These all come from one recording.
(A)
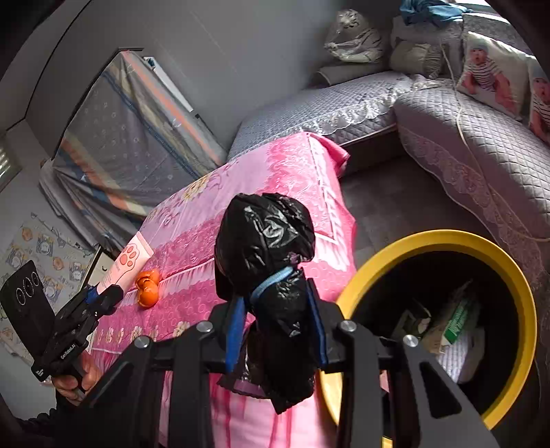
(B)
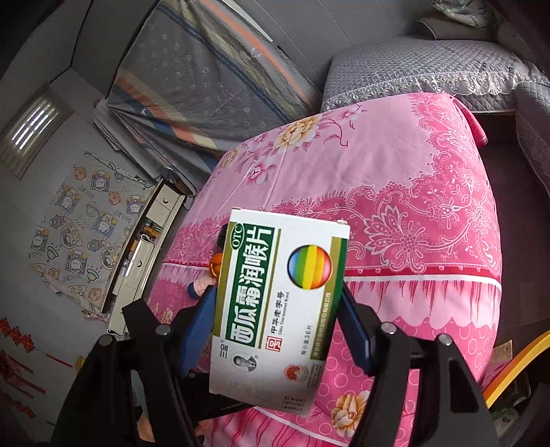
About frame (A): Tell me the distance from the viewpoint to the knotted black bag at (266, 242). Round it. 10 centimetres or so.
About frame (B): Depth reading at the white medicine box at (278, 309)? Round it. 11 centimetres or so.
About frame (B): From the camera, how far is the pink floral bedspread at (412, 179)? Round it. 22 centimetres, roughly.
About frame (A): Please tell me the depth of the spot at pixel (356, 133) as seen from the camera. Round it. Approximately 90 centimetres.
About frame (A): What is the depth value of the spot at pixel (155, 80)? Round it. About 106 centimetres from the camera.
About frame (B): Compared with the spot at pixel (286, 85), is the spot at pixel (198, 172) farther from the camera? Yes.
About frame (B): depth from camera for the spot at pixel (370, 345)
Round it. About 7 centimetres from the camera.
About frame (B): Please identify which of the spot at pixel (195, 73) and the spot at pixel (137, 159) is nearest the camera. The spot at pixel (195, 73) is closest.
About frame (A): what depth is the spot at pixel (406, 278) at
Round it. Estimated at 24 centimetres.
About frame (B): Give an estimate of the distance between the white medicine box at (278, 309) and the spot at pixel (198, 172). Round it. 223 centimetres
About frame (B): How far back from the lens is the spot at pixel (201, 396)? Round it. Around 14 centimetres.
